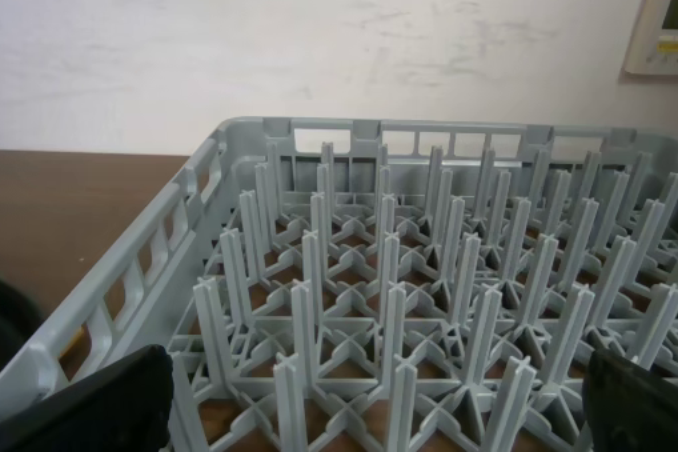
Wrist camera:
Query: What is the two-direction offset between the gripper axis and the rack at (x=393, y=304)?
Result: right by 0.9 centimetres, down by 7.9 centimetres
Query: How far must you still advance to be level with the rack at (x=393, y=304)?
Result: 12.9 centimetres
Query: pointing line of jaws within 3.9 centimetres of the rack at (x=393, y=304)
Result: nope
